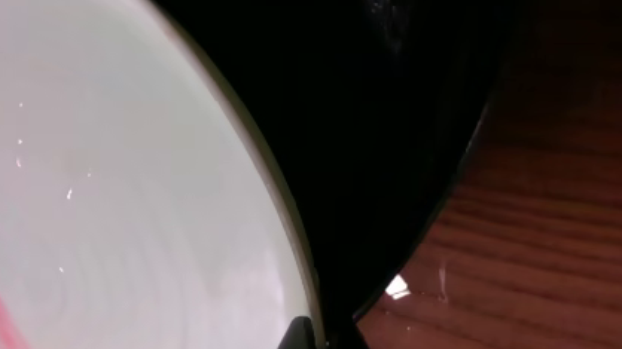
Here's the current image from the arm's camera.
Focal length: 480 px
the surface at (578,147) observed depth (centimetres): 9.8
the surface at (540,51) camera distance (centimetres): 9.2
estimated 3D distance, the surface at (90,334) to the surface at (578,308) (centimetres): 12.1
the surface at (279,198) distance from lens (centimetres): 9.5
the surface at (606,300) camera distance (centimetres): 11.1
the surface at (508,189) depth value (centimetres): 10.5
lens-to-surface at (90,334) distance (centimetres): 12.2
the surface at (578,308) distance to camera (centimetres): 11.4
